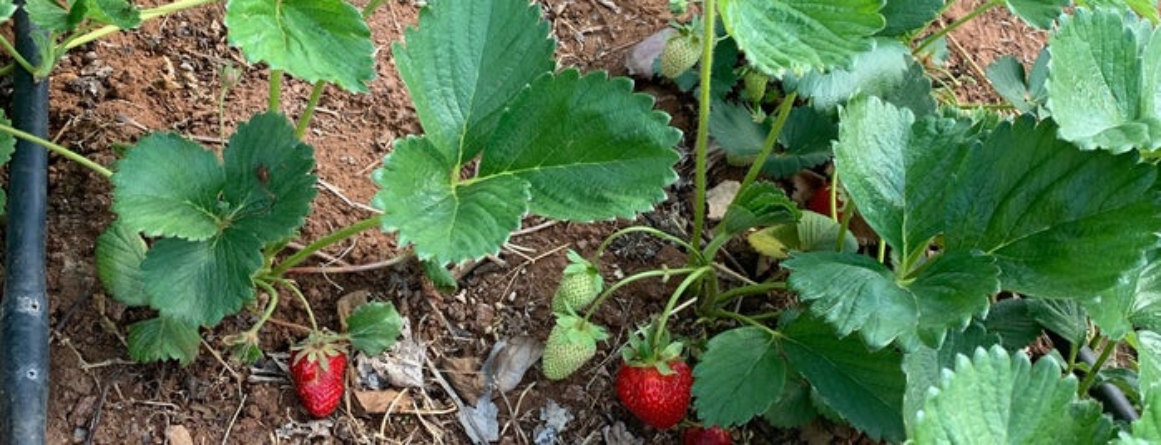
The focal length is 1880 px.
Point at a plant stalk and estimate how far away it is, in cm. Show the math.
Location: (324, 243)
Endpoints: (271, 273), (379, 215)
Apparent size = sqrt((379 - 271)**2 + (273 - 215)**2) = 123 px
True size ~ 4.9 cm
Depth = focal length * true size / apparent size = 1880 * 4.9 / 123 = 74.9 cm
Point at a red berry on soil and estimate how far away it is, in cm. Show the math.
Location: (655, 392)
Endpoints: (617, 384), (688, 399)
Apparent size = sqrt((688 - 617)**2 + (399 - 384)**2) = 73 px
True size ~ 3.0 cm
Depth = focal length * true size / apparent size = 1880 * 3.0 / 73 = 77.3 cm
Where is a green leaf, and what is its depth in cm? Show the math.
Location: (892, 296)
Endpoints: (789, 286), (987, 299)
Apparent size = sqrt((987 - 789)**2 + (299 - 286)**2) = 198 px
True size ~ 7.2 cm
Depth = focal length * true size / apparent size = 1880 * 7.2 / 198 = 68.4 cm
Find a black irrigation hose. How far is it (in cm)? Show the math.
Location: (1100, 389)
Endpoints: (1050, 331), (1131, 420)
Apparent size = sqrt((1131 - 1050)**2 + (420 - 331)**2) = 120 px
True size ~ 5.2 cm
Depth = focal length * true size / apparent size = 1880 * 5.2 / 120 = 81.5 cm
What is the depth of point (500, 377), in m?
0.80
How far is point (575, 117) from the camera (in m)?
0.69
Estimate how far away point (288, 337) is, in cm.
78.4
